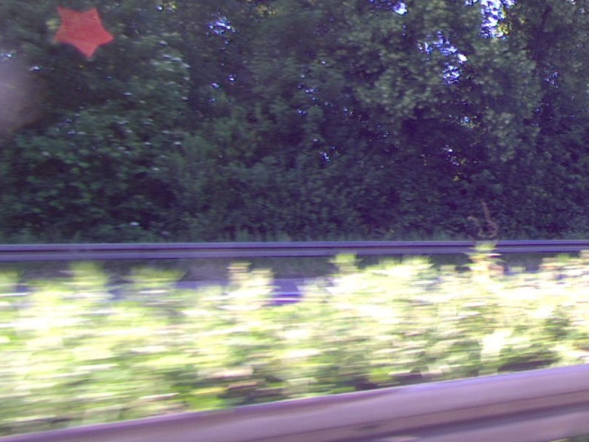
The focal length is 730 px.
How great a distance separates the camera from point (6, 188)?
60.0 feet

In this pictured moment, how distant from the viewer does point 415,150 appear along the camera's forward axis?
21490mm

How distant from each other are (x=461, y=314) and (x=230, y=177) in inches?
649

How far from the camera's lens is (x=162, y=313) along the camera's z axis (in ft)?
12.5

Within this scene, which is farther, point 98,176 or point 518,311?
point 98,176

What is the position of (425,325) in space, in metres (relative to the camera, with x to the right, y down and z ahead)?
(0.65, 0.50, 3.60)

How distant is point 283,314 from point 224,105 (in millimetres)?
17427

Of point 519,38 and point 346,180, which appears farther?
point 519,38

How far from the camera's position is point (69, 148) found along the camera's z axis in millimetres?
18530

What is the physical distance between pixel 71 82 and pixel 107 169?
239cm

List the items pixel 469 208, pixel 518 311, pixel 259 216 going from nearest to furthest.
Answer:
pixel 518 311 → pixel 259 216 → pixel 469 208

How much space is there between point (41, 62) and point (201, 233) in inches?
205

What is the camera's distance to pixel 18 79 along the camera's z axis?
18.5 metres

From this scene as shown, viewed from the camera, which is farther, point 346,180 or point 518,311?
point 346,180

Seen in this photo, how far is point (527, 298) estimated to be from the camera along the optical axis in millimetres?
3903

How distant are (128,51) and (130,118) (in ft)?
6.04

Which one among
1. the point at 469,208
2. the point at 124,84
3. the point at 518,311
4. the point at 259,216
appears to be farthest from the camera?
the point at 469,208

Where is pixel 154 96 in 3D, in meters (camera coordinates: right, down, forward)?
(-3.38, -3.00, 19.49)

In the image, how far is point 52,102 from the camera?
2000 centimetres

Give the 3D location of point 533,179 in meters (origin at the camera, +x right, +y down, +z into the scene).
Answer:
(7.57, -1.23, 22.28)

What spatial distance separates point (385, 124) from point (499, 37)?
5.00 meters

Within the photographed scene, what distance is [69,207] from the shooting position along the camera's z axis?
1899 cm

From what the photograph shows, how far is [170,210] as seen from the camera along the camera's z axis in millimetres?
19501
